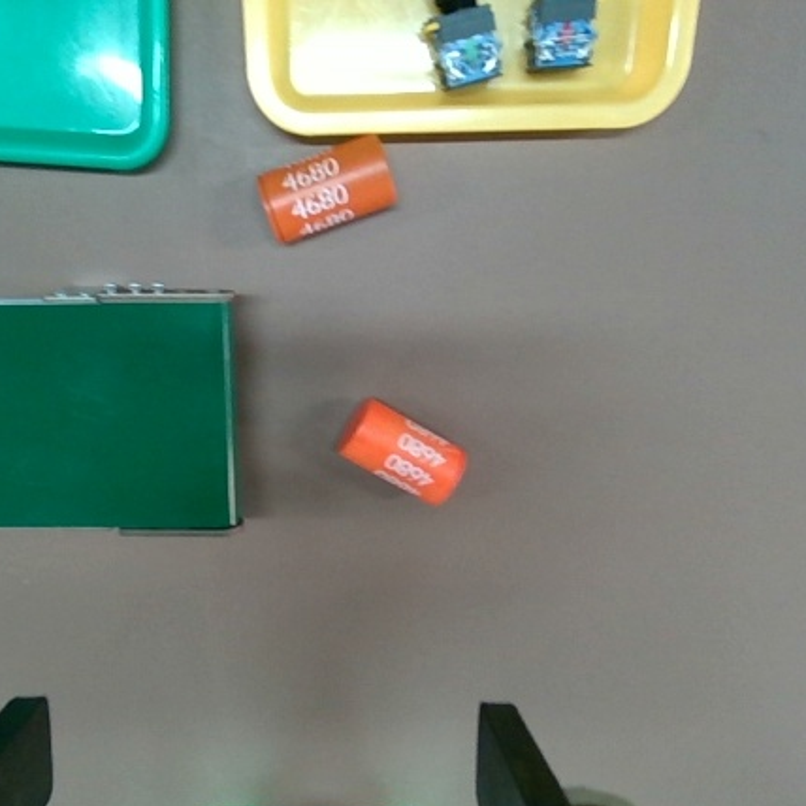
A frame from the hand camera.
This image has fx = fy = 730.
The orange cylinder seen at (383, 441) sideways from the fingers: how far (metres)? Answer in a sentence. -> The off-center distance of the orange cylinder seen at (383, 441) from the gripper centerline is 0.057 m to the right.
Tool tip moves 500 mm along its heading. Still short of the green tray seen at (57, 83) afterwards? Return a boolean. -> False
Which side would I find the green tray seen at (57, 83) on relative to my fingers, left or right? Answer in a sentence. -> To reach the green tray seen at (57, 83), the hand has to go left.
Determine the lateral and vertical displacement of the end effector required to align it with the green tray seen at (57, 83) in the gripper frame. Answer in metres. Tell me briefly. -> Move 0.153 m to the left and 0.260 m up.
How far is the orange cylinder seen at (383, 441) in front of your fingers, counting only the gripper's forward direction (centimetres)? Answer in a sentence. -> Moving straight along its axis, the tool tip reaches the level of the orange cylinder seen at (383, 441) after 33.5 cm.
